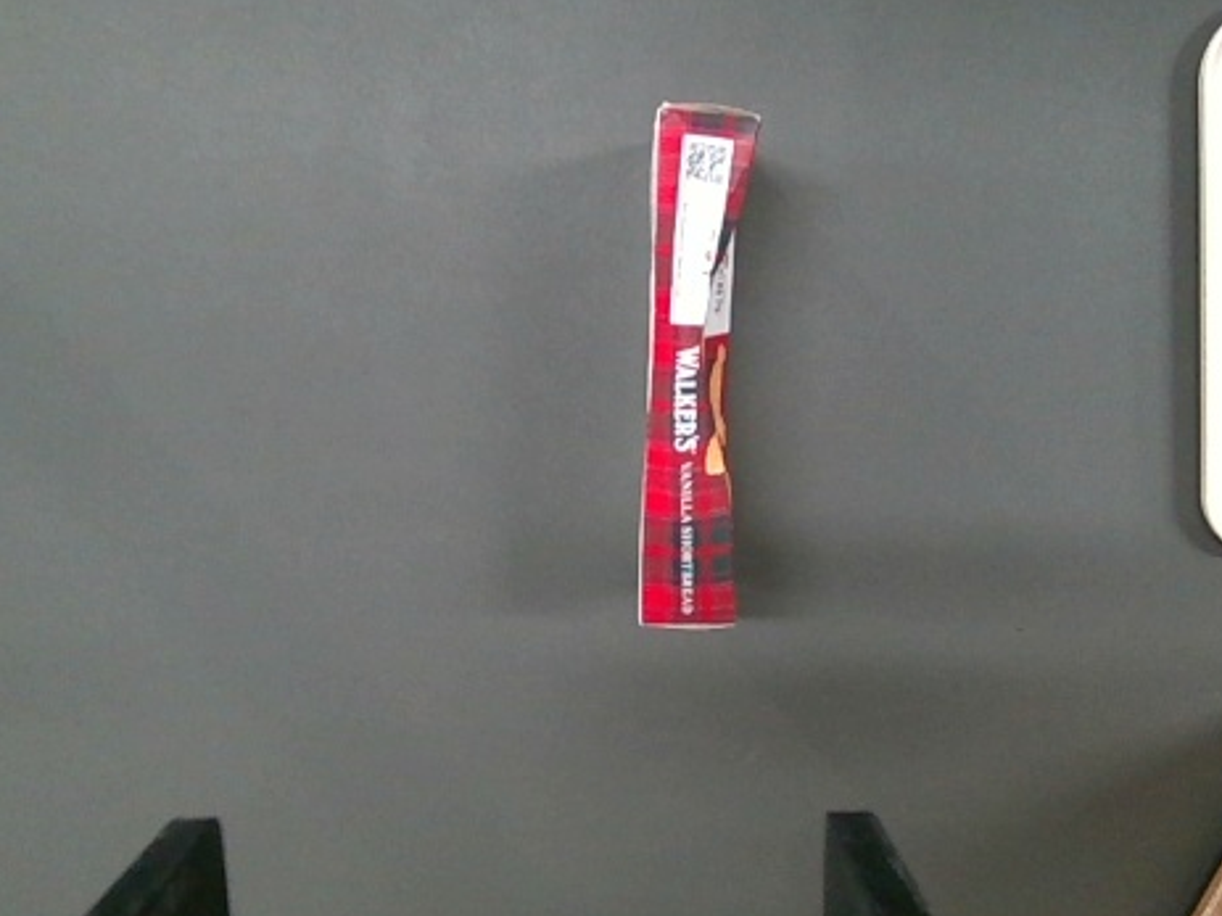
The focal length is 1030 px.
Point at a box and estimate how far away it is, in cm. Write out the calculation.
Pixel: (698, 376)
Edges: (683, 625), (707, 106)
Apparent size = √((707 - 683)² + (625 - 106)²) = 520 px
True size ≈ 20.9 cm
Distance from the camera = focal length × true size / apparent size = 1030 × 20.9 / 520 = 41.4 cm
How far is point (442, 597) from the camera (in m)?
0.539
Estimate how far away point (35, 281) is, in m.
0.517
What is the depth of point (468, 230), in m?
0.501
